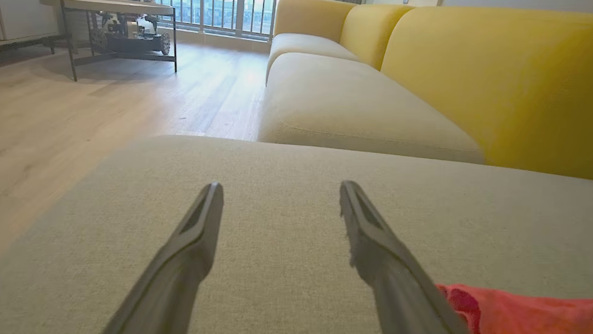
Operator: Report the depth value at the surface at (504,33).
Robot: approx. 0.827 metres
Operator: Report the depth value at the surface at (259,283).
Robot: approx. 0.245 metres
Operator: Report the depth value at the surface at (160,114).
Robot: approx. 1.497 metres
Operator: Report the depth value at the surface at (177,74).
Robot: approx. 2.210 metres
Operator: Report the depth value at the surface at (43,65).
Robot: approx. 1.910 metres
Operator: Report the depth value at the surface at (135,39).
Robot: approx. 2.483 metres
